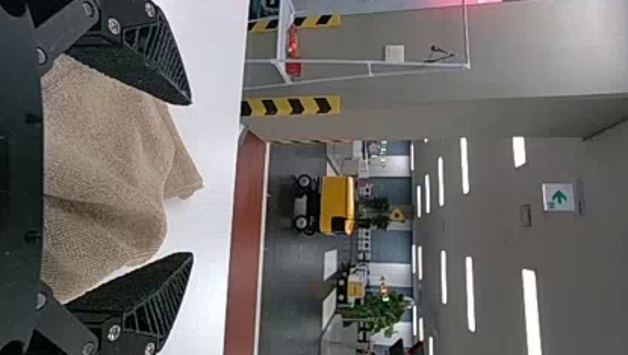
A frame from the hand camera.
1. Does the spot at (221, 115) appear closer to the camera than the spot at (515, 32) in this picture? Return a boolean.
True
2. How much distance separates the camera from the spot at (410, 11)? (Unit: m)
2.24 m
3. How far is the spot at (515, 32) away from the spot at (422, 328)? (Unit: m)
11.25 m
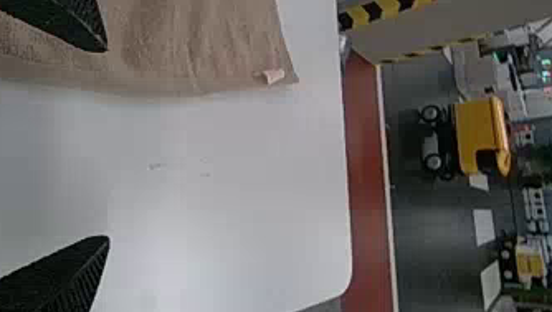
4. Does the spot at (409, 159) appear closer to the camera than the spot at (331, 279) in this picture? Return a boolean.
False
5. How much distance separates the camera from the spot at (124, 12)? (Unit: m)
0.25 m
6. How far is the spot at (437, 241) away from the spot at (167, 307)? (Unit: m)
4.26 m
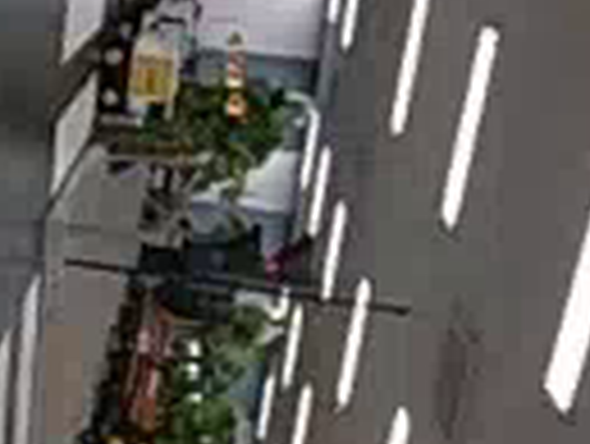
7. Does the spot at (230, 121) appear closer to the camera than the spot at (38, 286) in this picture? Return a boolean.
False
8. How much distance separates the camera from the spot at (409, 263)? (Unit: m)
8.11 m
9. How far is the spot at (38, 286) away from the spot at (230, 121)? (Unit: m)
3.51 m
